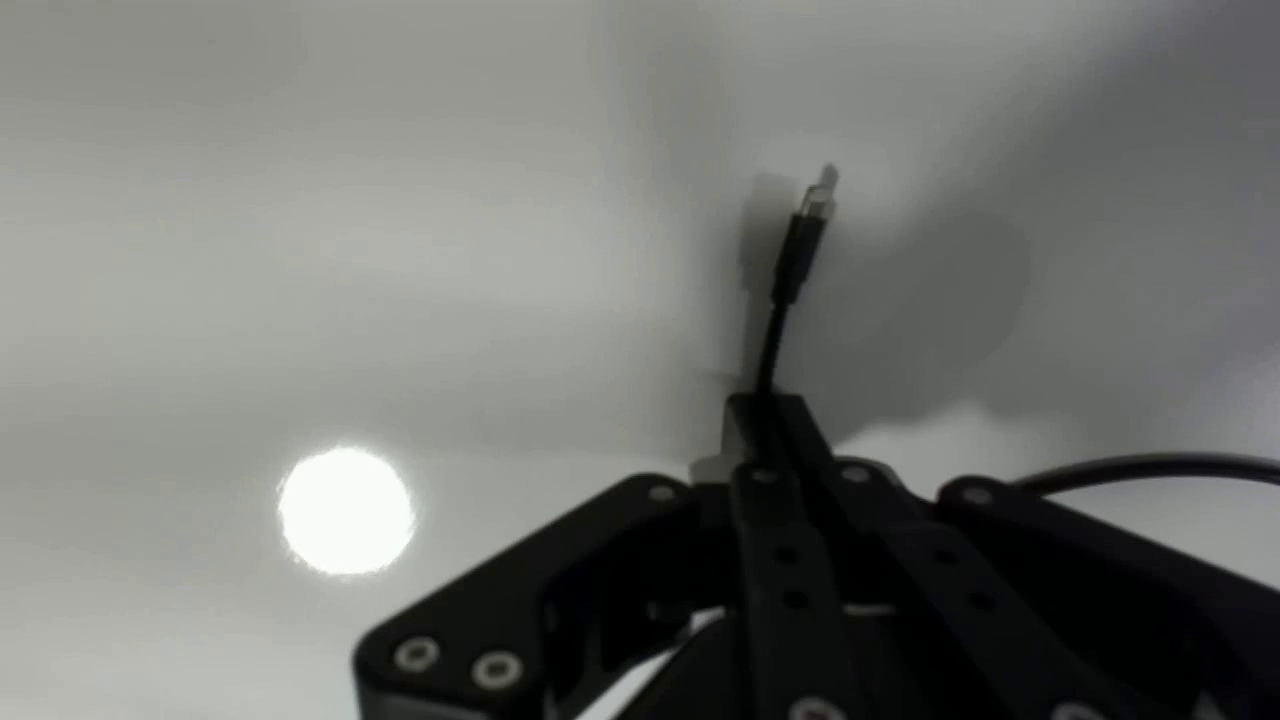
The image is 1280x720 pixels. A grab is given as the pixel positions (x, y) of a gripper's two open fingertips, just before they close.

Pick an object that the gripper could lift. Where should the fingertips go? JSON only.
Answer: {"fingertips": [[722, 261], [847, 300]]}

